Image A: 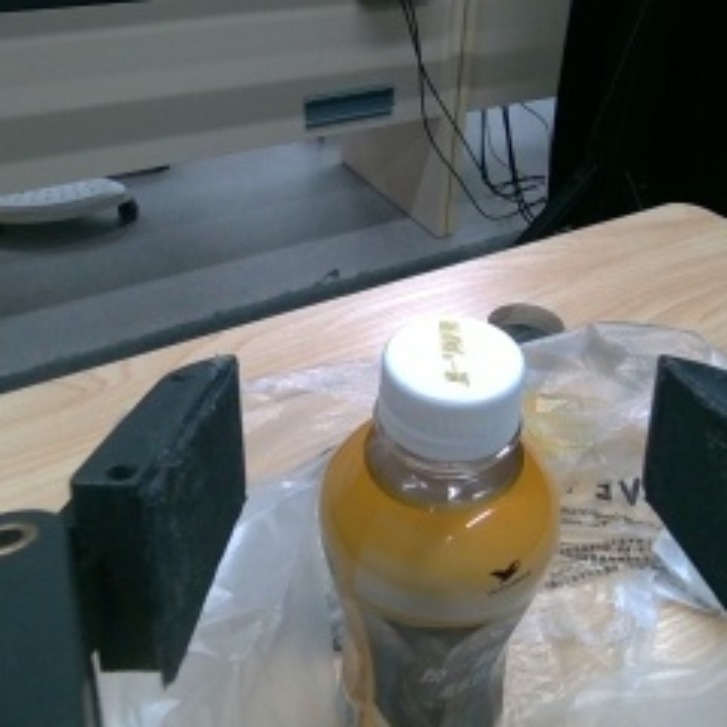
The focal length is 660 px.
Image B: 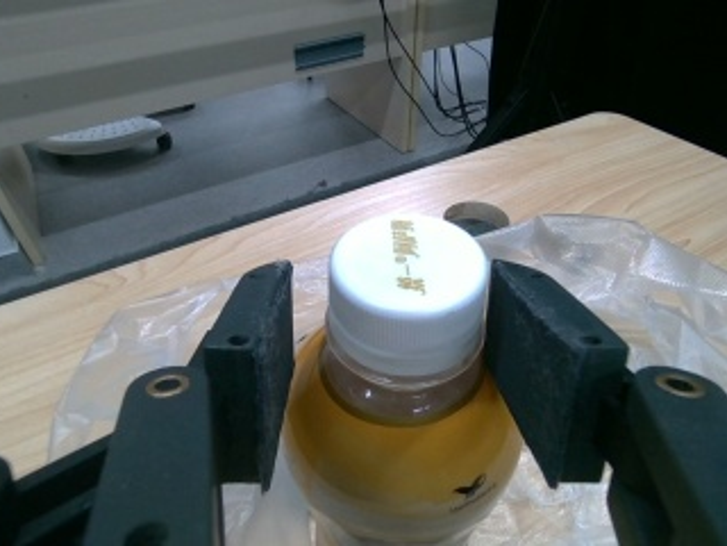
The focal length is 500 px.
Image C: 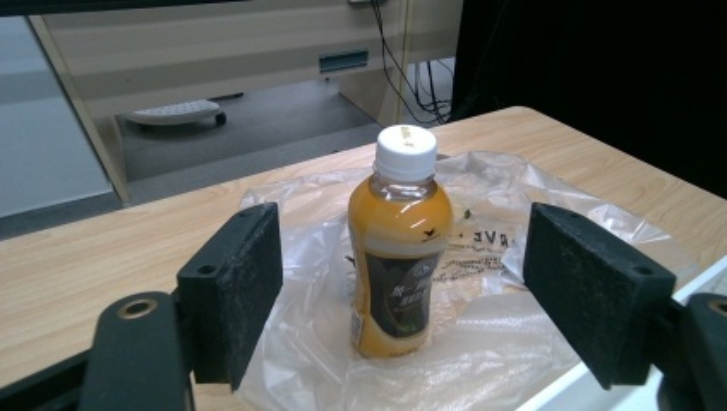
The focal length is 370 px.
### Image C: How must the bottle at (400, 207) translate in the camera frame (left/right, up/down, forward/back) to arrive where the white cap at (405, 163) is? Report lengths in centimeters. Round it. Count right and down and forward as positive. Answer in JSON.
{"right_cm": 0, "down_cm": -2, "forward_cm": -1}

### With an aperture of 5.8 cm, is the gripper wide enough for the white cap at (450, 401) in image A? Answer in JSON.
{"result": true}

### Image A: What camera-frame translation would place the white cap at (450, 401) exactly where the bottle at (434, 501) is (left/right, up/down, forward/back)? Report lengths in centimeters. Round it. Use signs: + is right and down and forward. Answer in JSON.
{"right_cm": 0, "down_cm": 2, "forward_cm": 1}

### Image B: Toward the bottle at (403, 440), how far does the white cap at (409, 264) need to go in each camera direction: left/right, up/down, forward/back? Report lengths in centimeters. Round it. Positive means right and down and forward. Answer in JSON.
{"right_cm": 0, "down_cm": 3, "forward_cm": 1}

